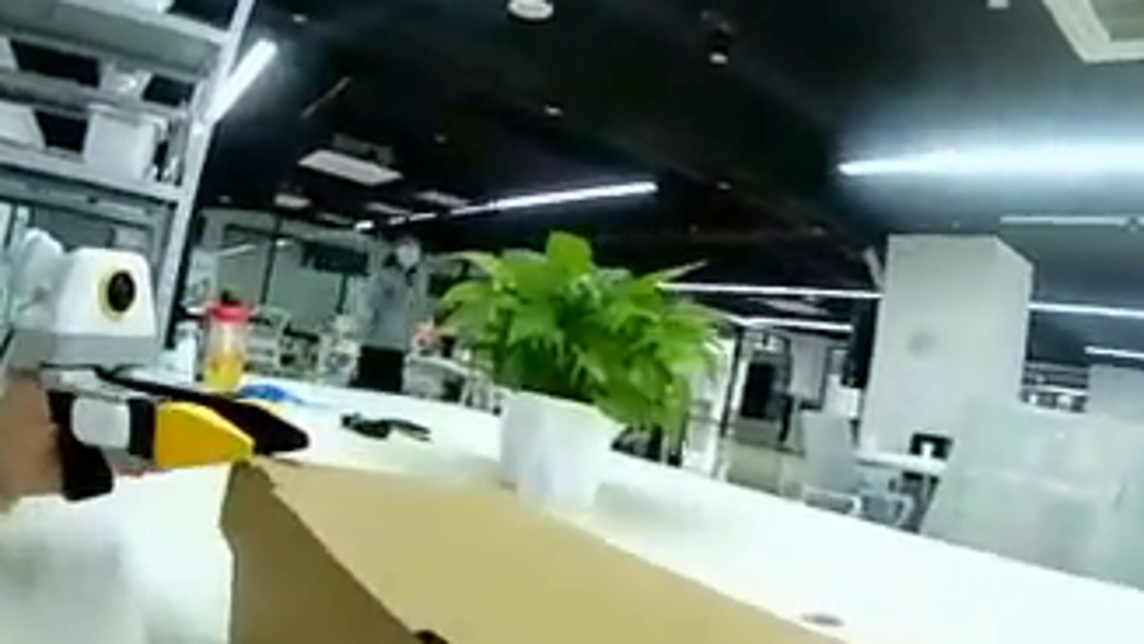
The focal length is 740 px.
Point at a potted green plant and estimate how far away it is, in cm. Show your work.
Pixel: (599, 348)
Opposite edges: (504, 387), (708, 312)
Size in pixels = √((708 - 504)² + (387 - 312)²) = 217 px
Actual size ≈ 27.3 cm
Distance from the camera = focal length · actual size / size in pixels = 740 · 27.3 / 217 = 93.1 cm
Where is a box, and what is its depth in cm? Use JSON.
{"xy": [372, 575], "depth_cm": 20.5}
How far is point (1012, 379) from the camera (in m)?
4.815
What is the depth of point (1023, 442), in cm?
109.3
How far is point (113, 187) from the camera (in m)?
2.063
